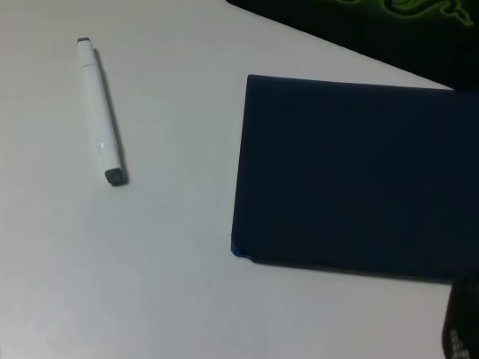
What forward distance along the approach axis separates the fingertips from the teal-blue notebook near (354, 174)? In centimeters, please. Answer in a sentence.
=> The along-axis distance from the fingertips to the teal-blue notebook near (354, 174) works out to 26.7 centimeters.
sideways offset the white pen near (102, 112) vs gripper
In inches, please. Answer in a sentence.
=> To line the gripper up with the white pen near (102, 112), it needs to move 3.1 inches to the left.
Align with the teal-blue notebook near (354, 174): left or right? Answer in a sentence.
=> Horizontally, the teal-blue notebook near (354, 174) is offset from the gripper to the right.
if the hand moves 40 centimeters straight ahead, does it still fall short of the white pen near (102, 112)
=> no
